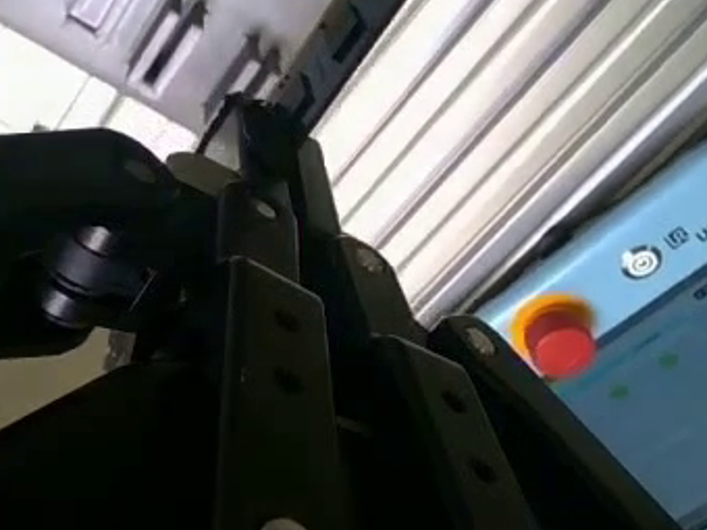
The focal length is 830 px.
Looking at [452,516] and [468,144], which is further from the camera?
[468,144]

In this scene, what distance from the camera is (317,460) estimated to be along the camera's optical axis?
0.076 metres

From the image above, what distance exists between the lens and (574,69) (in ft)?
1.179

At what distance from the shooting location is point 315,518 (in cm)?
6.9

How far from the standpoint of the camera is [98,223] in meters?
0.097

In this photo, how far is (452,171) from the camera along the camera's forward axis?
38.1 cm

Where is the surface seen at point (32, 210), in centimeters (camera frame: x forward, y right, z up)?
(8.9, -3.6, 0.6)

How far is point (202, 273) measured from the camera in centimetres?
10.1

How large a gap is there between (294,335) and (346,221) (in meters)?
0.299

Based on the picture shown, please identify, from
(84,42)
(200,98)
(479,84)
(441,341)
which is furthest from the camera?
(479,84)

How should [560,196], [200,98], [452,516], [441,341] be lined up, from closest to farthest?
[452,516], [441,341], [200,98], [560,196]

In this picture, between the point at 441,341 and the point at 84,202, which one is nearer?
the point at 84,202

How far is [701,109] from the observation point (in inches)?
14.92

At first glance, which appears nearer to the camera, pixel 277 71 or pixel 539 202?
pixel 277 71

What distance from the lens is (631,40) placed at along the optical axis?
0.355m

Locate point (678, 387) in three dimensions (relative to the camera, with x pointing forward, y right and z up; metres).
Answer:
(0.436, 0.159, -0.059)

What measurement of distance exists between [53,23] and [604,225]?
248mm

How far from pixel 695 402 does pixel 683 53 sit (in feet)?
0.591

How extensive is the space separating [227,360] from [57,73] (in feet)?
0.926

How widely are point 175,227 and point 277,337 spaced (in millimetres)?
27

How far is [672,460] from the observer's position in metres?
0.466

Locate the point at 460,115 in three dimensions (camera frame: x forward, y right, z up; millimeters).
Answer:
(364, 46, 66)
